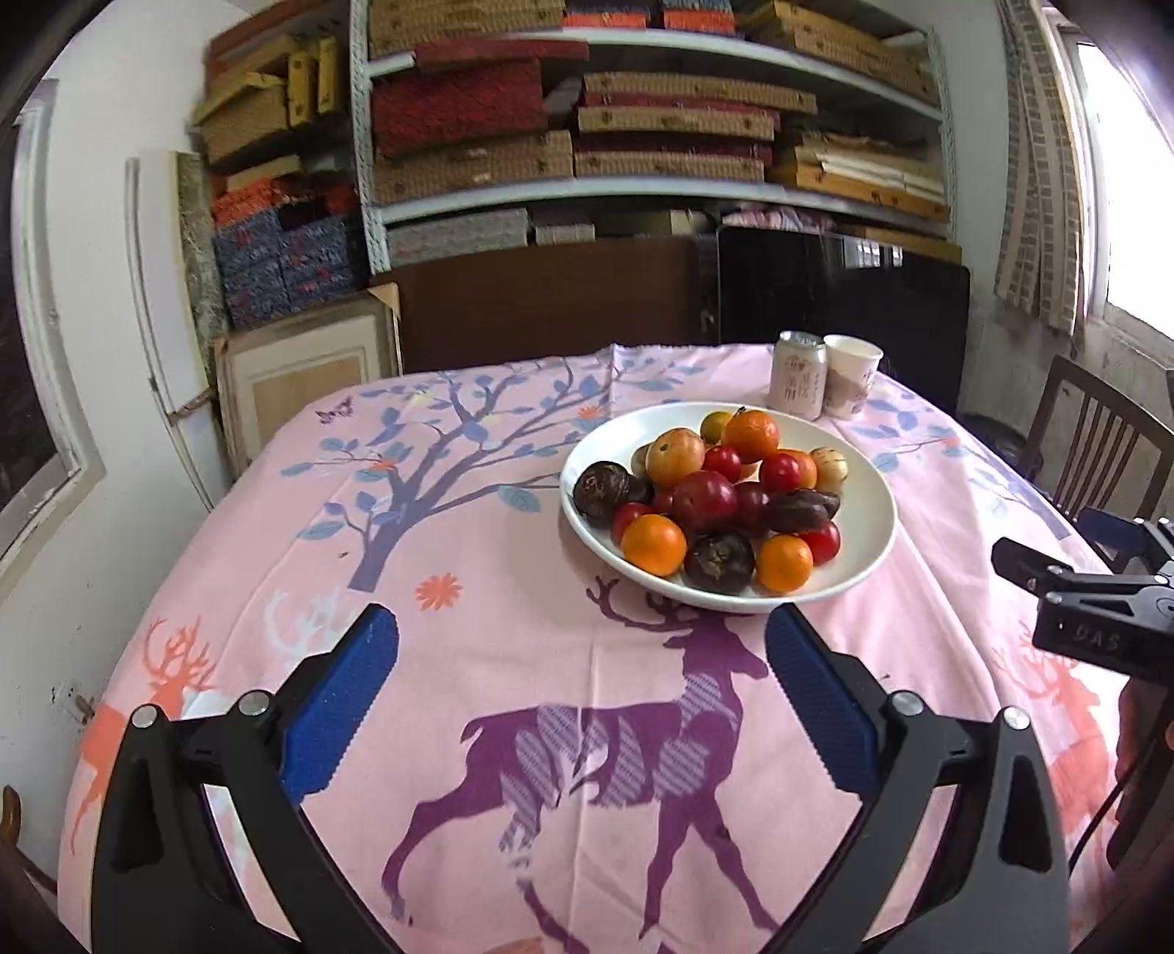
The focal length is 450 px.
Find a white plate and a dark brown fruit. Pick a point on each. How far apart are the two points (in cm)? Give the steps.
White plate: pixel (866, 518), depth ≈ 29.2 cm
Dark brown fruit: pixel (601, 488), depth ≈ 29.7 cm
Offset in the image plane ≈ 20.3 cm
Depth offset = 29.7 - 29.2 = 0.5 cm
Distance = √(offset in the image plane² + depth offset²) = √(20.3² + 0.5²) = 20.3 cm
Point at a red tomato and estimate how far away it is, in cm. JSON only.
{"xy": [821, 541], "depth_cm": 26.5}
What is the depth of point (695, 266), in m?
1.099
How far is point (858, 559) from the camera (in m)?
0.259
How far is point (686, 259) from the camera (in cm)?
109.0
